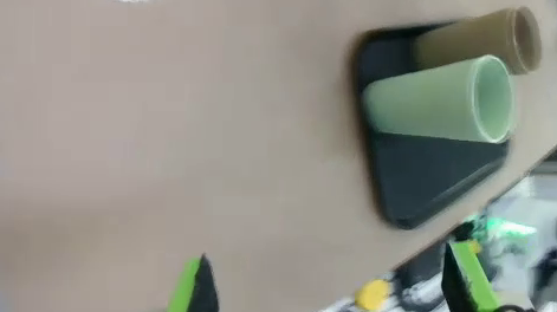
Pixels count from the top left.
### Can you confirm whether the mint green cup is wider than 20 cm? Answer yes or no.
No.

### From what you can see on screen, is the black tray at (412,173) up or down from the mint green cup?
Down.

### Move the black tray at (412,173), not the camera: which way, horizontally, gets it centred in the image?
Left.

